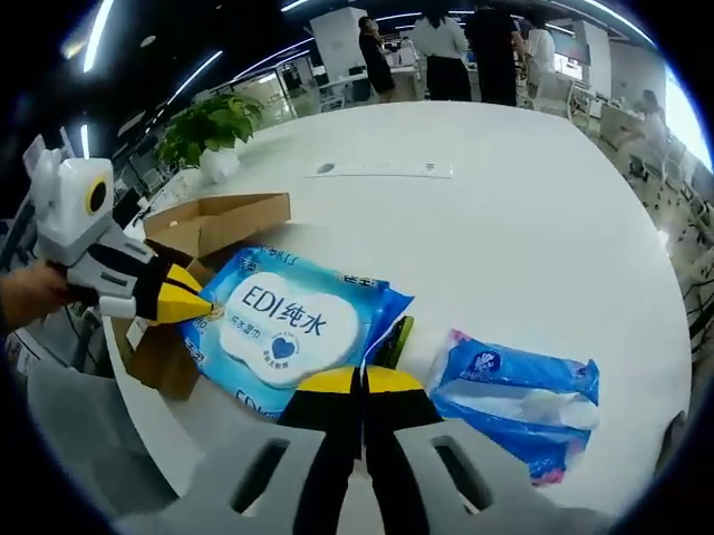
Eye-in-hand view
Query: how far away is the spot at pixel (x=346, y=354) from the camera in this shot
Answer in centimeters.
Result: ~12.4 centimeters
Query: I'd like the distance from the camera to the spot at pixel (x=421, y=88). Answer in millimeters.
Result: ~2306 millimeters
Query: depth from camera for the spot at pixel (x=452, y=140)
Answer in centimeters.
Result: ~42.8 centimeters
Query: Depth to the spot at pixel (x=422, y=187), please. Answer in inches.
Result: ~13.1 inches
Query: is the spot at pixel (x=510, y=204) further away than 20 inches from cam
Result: No
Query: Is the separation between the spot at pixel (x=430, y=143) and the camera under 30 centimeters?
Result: No
